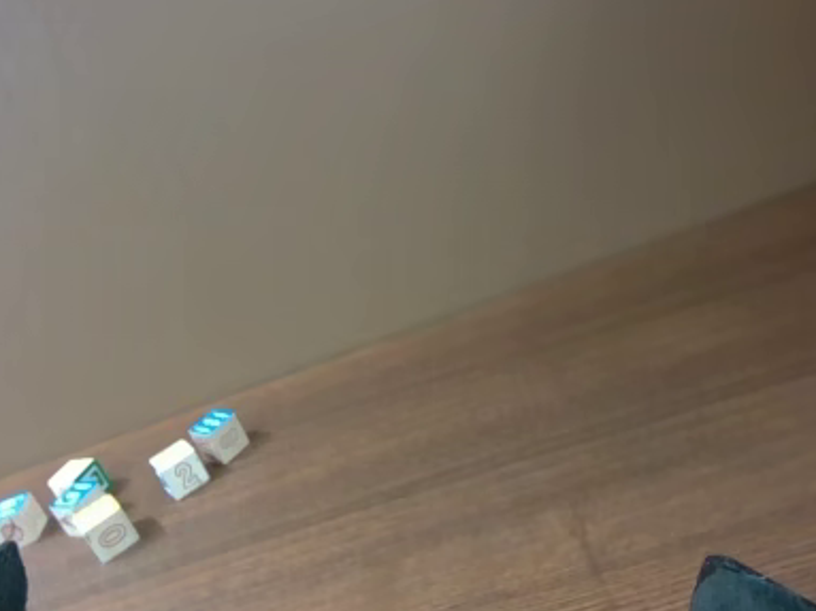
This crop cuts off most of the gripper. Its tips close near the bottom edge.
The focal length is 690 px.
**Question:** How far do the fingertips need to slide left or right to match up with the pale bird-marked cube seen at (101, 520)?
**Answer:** Left 17.9 centimeters

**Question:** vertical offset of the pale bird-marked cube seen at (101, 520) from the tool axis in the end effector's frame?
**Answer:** Down 24.3 centimeters

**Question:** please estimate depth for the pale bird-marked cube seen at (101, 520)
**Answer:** Approx. 47.5 centimeters

